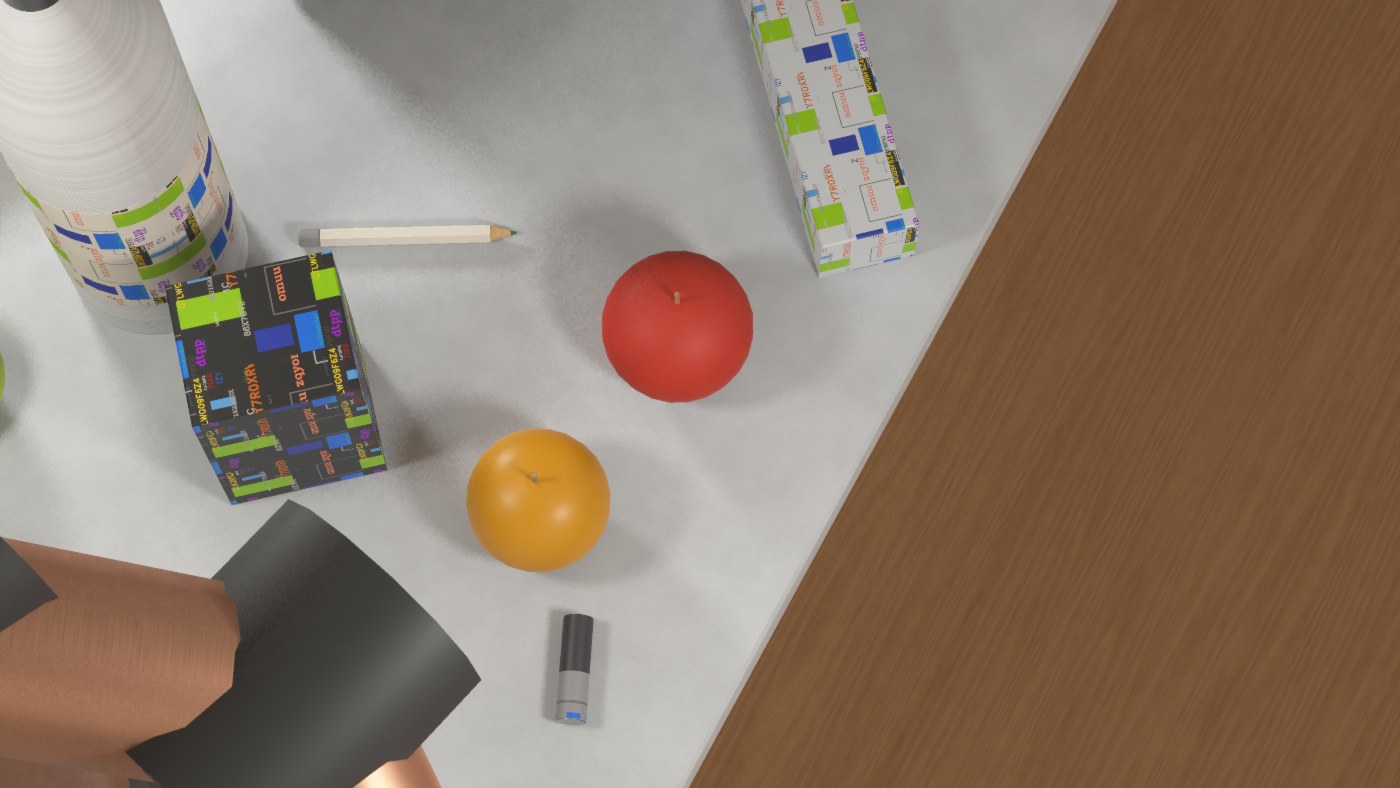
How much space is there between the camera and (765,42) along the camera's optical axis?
57.96 inches

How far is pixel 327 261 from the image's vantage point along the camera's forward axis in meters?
1.350

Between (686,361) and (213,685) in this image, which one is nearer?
(213,685)

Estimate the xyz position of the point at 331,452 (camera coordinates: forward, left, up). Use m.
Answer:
(1.401, 0.171, -0.027)

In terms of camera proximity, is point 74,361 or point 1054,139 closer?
point 74,361

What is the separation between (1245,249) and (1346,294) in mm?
87

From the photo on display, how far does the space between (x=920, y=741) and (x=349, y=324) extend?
100.3 cm

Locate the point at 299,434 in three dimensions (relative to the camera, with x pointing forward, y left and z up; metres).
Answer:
(1.368, 0.181, -0.018)

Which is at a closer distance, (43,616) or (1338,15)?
(43,616)

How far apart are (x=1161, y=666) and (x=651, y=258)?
98.6 cm

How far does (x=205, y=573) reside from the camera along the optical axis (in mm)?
1428

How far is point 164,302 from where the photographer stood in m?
1.429

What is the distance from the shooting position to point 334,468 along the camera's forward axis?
1423 millimetres

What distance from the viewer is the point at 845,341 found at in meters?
1.466

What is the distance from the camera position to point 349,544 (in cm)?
105.1

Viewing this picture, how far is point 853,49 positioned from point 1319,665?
3.238ft

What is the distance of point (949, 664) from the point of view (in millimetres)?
2294
